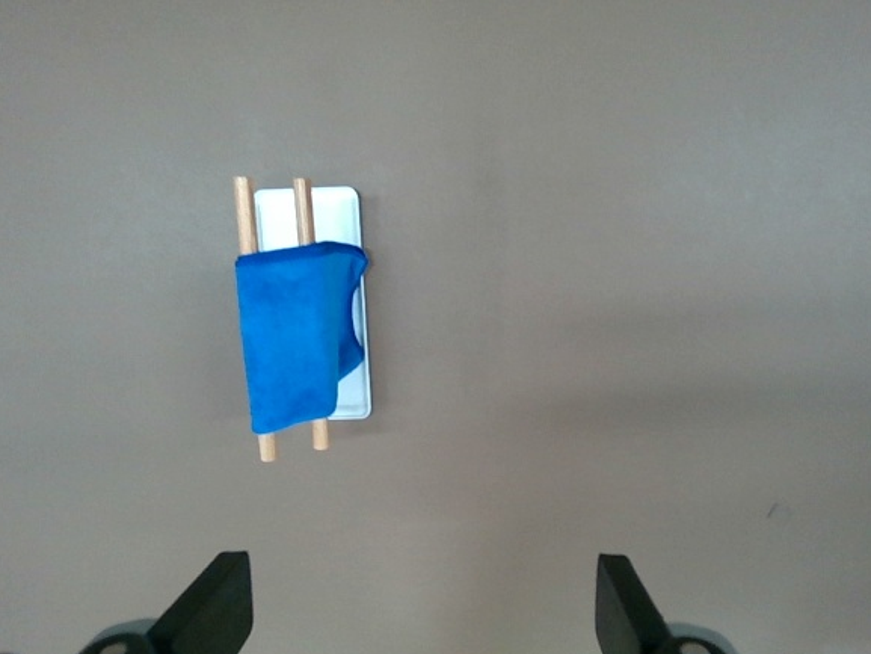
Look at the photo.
To be level with the towel at (299, 343), the gripper must still advance 13.8 inches.
The sideways correction needed to align the end effector with the towel at (299, 343) is 5.1 inches to the left.
In the gripper frame, the vertical correction needed to align with the towel at (299, 343) is 2.1 inches up.
